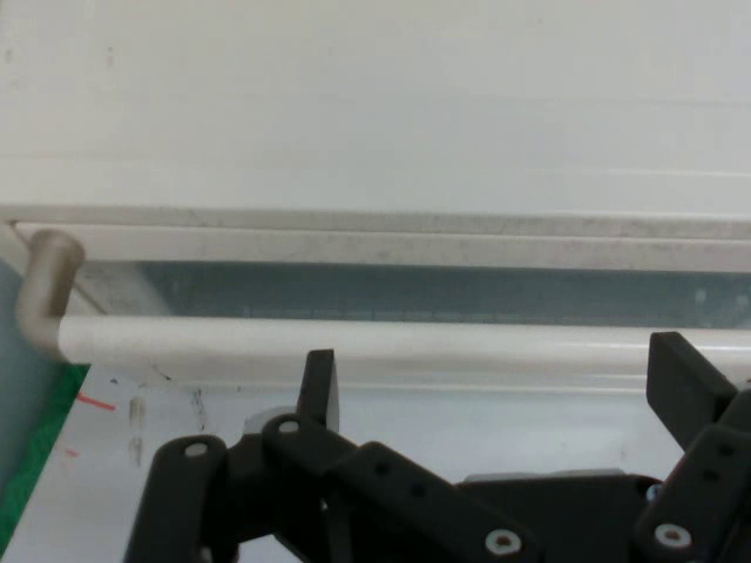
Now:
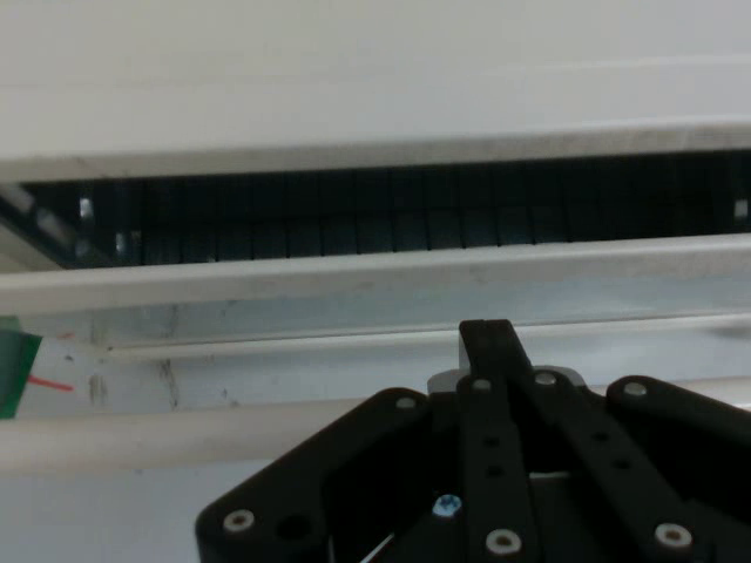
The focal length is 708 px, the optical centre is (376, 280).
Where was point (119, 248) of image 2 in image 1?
[173, 290]
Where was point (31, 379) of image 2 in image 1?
[79, 397]
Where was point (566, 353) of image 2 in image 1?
[547, 408]
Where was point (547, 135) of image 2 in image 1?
[522, 217]
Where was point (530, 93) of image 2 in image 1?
[512, 187]
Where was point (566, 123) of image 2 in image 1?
[536, 210]
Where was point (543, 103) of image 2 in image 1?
[521, 195]
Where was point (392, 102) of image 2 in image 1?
[414, 187]
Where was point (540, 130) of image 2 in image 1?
[517, 214]
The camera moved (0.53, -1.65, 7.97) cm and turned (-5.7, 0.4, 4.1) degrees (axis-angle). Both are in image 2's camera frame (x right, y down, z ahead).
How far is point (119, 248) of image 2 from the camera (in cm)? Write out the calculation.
Match in image 1: (173, 290)
Lens distortion: small
Without the rotation = (173, 290) rotated by (5.7, -0.4, -4.1) degrees = (166, 234)
Disparity in x = 166 − 119 = 47 px
Pixels from centre = 166 − 376 = -210 px
Depth = (focal length × move right − pixels from centre × move ahead) ÷ disparity = (708 × 0.53 − (-210) × 7.97) ÷ 47 = (375.24 − (-1673.7)) ÷ 47 = 2048.94 ÷ 47 = 43.6 cm
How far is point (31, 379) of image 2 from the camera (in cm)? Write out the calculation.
Match in image 1: (79, 397)
Lens distortion: small
Without the rotation = (79, 397) rotated by (5.7, -0.4, -4.1) degrees = (84, 347)
Disparity in x = 84 − 31 = 53 px
Pixels from centre = 84 − 376 = -292 px
Depth = (focal length × move right − pixels from centre × move ahead) ÷ disparity = (708 × 0.53 − (-292) × 7.97) ÷ 53 = (375.24 − (-2327.24)) ÷ 53 = 2702.48 ÷ 53 = 51.0 cm
